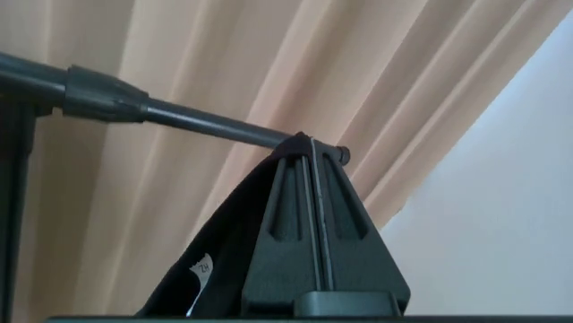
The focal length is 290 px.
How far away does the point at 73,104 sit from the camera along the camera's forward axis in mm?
179

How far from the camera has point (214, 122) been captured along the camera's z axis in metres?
0.243

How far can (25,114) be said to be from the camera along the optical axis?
178 mm

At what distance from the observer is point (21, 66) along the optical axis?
167 millimetres

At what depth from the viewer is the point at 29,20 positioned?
32.4 centimetres

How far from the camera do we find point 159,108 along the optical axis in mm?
215

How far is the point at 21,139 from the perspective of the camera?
187 mm

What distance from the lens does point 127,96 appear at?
0.198 metres
